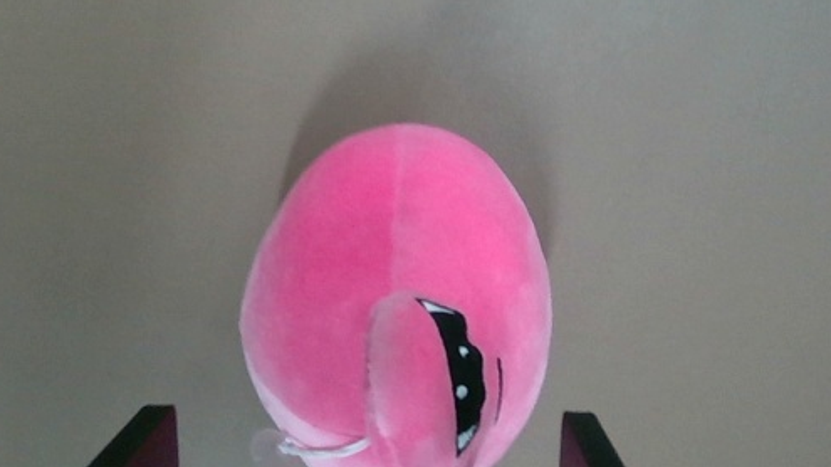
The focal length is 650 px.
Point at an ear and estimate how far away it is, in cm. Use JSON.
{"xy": [408, 392], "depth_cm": 19.5}
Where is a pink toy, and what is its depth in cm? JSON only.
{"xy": [397, 303], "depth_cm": 21.7}
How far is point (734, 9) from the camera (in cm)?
32.7
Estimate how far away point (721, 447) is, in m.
0.383
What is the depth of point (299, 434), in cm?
26.6
